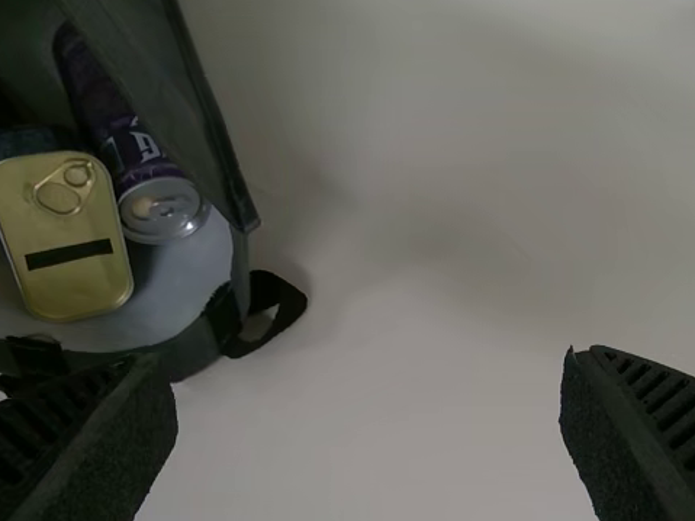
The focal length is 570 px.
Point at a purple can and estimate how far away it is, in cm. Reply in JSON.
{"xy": [161, 205], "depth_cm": 33.4}
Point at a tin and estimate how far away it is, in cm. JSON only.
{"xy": [51, 199], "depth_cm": 29.6}
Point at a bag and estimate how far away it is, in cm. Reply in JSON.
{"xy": [190, 306], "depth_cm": 34.4}
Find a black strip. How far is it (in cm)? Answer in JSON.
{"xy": [38, 260], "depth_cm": 30.8}
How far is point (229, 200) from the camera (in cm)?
26.0
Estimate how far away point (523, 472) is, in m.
0.291
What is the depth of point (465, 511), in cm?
28.9
